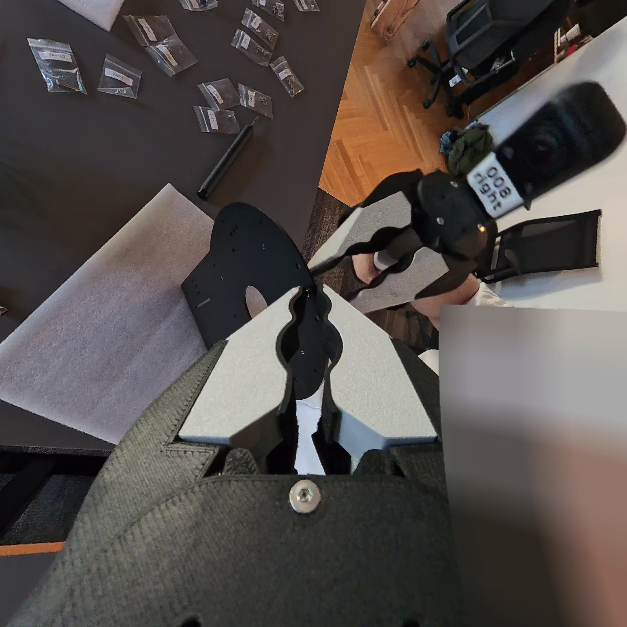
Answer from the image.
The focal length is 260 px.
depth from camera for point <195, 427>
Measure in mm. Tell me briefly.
The depth is 67 mm.
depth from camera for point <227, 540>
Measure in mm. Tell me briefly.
The depth is 45 mm.
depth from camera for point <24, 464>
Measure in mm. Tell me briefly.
The depth is 974 mm.
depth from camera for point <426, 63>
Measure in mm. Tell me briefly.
The depth is 2495 mm.
